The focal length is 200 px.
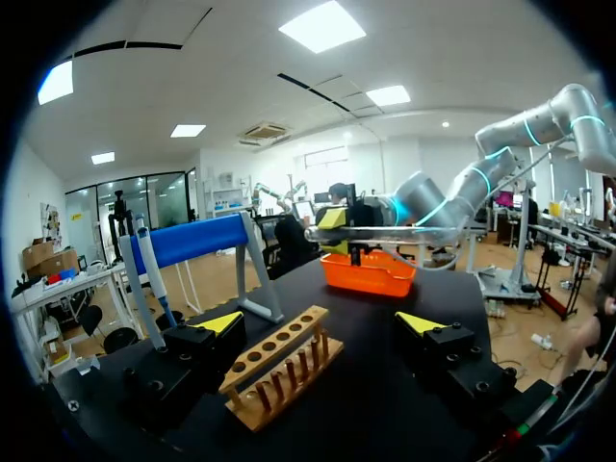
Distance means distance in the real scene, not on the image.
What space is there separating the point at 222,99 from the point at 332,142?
11.475ft

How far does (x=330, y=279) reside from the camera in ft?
2.133

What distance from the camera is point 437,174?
4.202m

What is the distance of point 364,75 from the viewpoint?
1.931 meters

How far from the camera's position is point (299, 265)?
4.857ft

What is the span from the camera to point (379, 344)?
363mm

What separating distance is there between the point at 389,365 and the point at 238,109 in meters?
3.538

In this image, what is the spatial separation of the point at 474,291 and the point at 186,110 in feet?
11.810

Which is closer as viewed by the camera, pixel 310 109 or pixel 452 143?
pixel 310 109

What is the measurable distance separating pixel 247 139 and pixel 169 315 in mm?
4718

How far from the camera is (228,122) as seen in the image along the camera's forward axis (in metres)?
3.007

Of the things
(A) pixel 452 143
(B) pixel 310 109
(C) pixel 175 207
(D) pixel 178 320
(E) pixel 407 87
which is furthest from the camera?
(C) pixel 175 207

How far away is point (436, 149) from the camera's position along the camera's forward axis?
13.309 feet

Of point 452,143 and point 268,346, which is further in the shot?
point 452,143

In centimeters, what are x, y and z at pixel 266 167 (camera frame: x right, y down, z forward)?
(-148.9, -209.6, 546.4)

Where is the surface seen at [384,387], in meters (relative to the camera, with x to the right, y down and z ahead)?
(0.106, 0.235, 0.254)

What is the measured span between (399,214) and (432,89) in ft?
10.019

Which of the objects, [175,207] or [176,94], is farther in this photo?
[175,207]

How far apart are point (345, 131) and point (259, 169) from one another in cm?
258.9

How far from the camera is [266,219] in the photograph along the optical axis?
148.2 centimetres

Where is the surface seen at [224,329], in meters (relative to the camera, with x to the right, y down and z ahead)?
(-0.041, 0.038, 0.076)

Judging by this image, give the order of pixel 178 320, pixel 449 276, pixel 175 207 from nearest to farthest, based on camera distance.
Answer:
pixel 449 276 → pixel 178 320 → pixel 175 207

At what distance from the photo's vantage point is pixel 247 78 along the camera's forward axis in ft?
5.829
